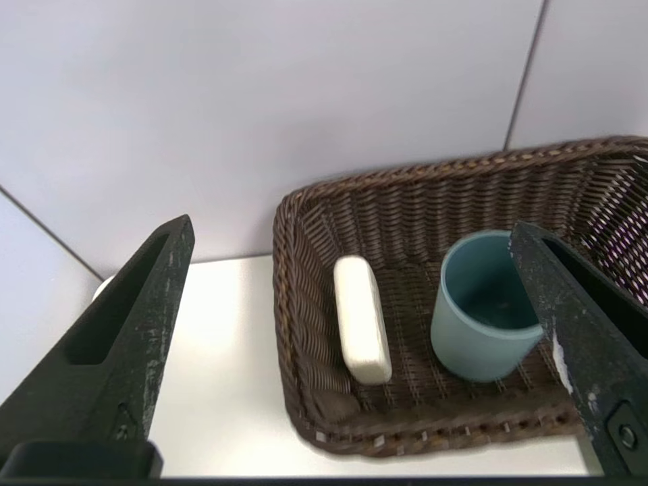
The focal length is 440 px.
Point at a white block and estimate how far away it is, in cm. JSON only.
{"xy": [361, 321], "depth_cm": 30.4}
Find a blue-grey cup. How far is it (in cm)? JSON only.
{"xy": [483, 345], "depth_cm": 26.3}
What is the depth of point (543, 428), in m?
0.232
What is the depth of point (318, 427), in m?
0.248
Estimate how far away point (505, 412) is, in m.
0.244
